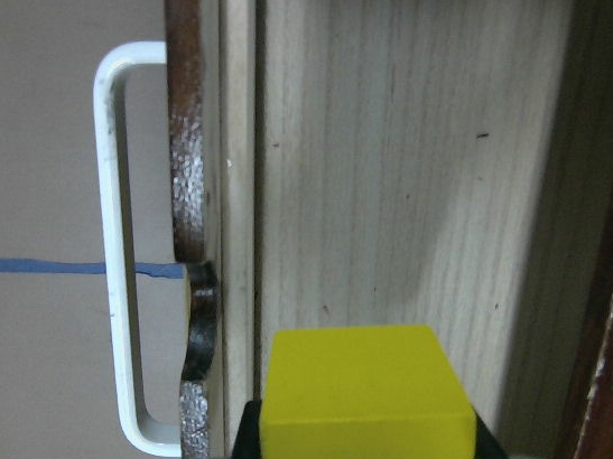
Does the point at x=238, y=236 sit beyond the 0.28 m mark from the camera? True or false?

false

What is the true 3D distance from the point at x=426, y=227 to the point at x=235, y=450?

Close to 0.137 m.

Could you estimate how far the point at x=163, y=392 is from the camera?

I'd estimate 0.388 m.

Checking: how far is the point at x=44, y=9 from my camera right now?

Roughly 0.312 m.

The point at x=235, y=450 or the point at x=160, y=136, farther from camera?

the point at x=160, y=136

